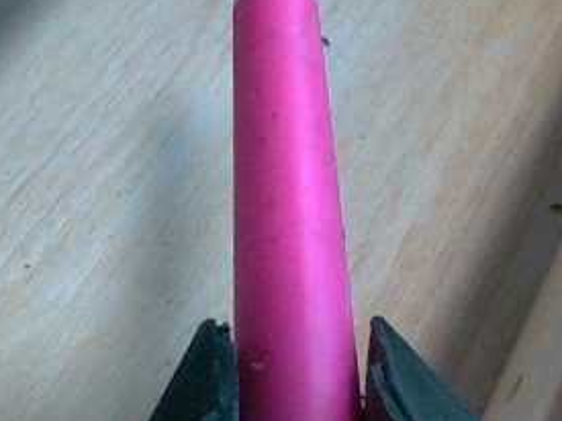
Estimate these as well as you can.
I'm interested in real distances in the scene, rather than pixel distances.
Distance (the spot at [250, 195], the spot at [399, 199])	0.153 m
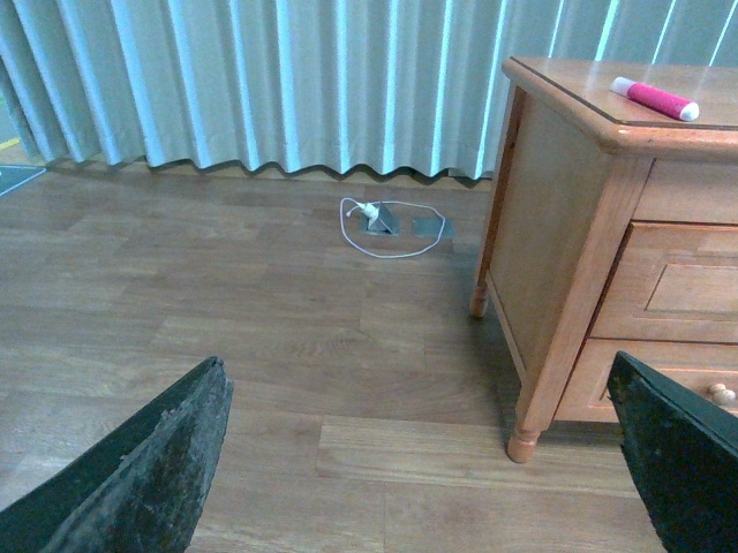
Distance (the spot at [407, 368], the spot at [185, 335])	0.446 m
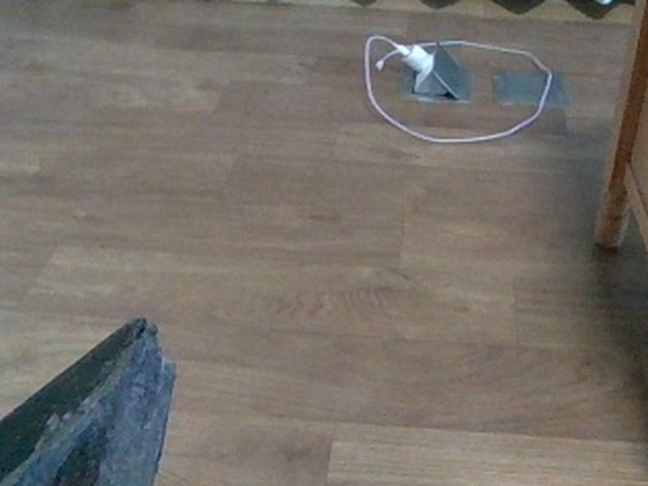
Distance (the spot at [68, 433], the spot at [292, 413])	0.727 m
